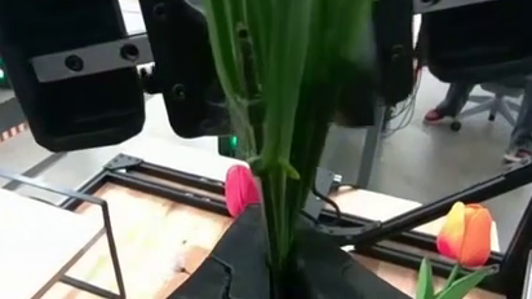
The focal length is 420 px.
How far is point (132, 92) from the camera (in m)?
0.158
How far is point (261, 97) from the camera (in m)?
0.077
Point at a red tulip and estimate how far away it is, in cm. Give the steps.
Pixel: (462, 240)
Edges: (456, 260), (482, 205)
Apparent size = sqrt((482 - 456)^2 + (260 - 205)^2) = 61 px
Physical size: about 4.6 cm
Distance = focal length * physical size / apparent size = 420 * 4.6 / 61 = 31.7 cm
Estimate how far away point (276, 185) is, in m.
0.080
